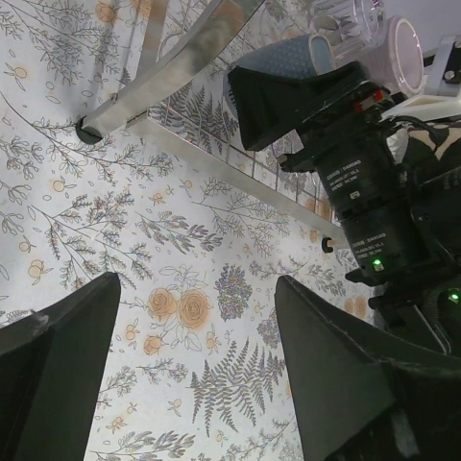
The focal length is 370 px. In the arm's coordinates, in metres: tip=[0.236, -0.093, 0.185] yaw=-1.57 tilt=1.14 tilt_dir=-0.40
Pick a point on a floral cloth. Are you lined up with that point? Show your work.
Floral cloth: at (12, 213)
Where the gripper would land if lowered vertically: (41, 279)
Offset right in the image ≈ -0.023 m
Offset up in the image ≈ 0.048 m
Image right, in the arm's axes = (cos(yaw), sin(yaw)) = (cos(-1.57), sin(-1.57)) = (0.001, -1.000)
Image up, in the arm's axes = (-sin(yaw), cos(yaw)) = (1.000, 0.001)
Move = offset right × image right + offset up × image up = -0.023 × (0.001, -1.000) + 0.048 × (1.000, 0.001) = (0.048, 0.023) m
Goal = tip + move = (0.236, -0.093) + (0.048, 0.023) = (0.284, -0.070) m
Distance to move = √(0.048² + 0.023²) = 0.053 m
Lined up (within 0.02 m)? 0.053 ≥ 0.02, so no
